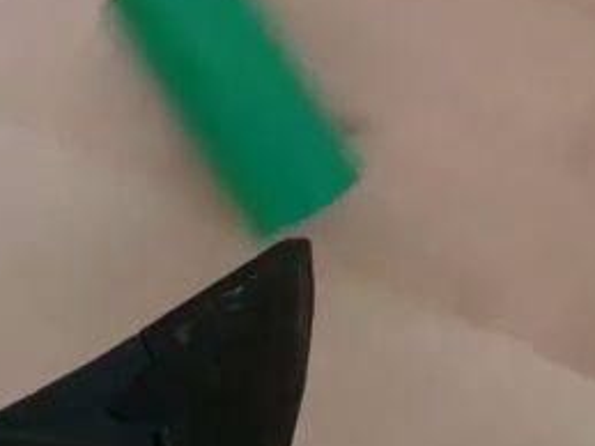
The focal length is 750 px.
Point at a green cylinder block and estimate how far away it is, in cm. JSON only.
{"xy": [233, 120], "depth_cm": 15.0}
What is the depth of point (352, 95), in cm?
17.8
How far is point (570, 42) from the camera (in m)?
0.192
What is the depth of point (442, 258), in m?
0.182
